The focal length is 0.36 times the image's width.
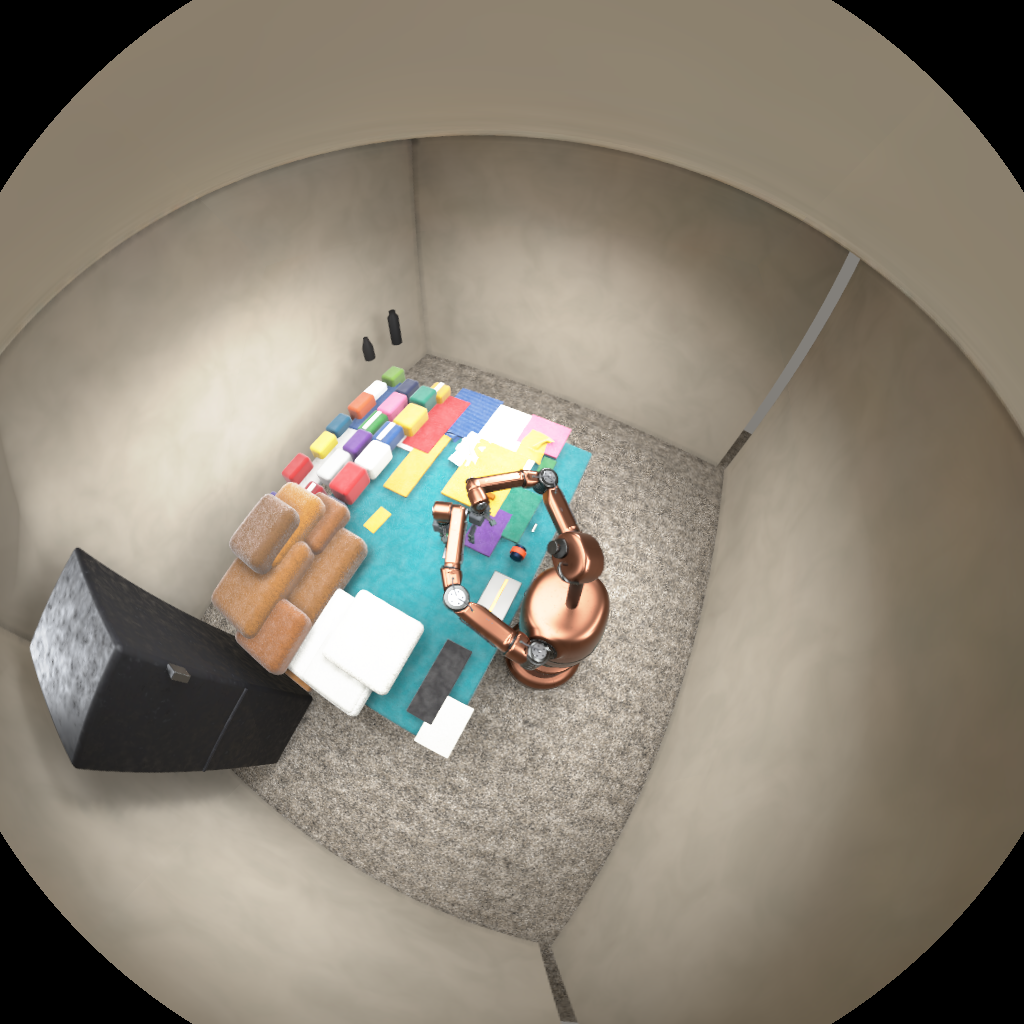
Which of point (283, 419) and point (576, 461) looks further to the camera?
point (283, 419)

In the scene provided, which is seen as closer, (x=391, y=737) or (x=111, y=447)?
(x=111, y=447)

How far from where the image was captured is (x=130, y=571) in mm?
1480

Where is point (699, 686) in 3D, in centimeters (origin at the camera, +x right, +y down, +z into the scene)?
(127.1, 118.3, 204.6)

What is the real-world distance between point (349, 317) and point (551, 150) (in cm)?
218.6

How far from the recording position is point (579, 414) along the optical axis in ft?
12.033

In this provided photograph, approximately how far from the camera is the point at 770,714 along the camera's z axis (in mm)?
1217

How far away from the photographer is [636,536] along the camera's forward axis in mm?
2956

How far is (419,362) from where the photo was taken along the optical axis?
399.3 cm

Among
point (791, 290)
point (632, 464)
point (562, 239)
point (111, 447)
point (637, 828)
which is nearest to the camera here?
point (111, 447)

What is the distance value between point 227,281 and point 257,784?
11.323ft

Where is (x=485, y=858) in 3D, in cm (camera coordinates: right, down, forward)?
(-17.4, 227.9, 161.8)

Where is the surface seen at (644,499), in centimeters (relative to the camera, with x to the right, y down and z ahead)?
(120.4, -11.4, 316.0)

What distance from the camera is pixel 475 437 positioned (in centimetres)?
236.7

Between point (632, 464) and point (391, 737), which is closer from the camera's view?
point (391, 737)

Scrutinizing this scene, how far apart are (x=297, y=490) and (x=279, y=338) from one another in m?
1.371

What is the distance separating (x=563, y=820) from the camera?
1793 millimetres

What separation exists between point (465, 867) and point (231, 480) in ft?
10.694

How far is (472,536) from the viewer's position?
1602 mm

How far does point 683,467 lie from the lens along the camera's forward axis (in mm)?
3404

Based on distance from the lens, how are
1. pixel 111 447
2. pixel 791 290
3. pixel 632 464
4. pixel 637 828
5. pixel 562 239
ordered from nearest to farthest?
1. pixel 111 447
2. pixel 637 828
3. pixel 791 290
4. pixel 562 239
5. pixel 632 464

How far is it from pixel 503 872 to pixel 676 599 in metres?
2.444

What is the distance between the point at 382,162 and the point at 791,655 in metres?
4.336
